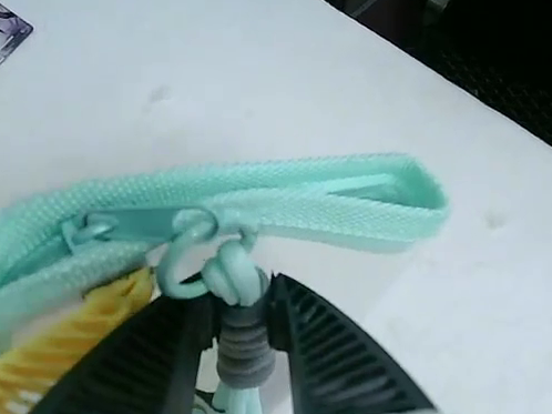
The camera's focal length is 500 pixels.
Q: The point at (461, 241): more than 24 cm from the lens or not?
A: Yes.
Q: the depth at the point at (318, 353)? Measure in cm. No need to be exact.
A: Its depth is about 10 cm.
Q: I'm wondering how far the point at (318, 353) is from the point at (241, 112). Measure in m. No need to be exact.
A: Close to 0.33 m.
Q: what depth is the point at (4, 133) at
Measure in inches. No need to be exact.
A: Estimated at 15 in.
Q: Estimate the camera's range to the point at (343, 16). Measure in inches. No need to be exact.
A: Roughly 19 in from the viewpoint.
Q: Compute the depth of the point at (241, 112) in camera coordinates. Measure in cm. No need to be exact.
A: 41 cm from the camera.
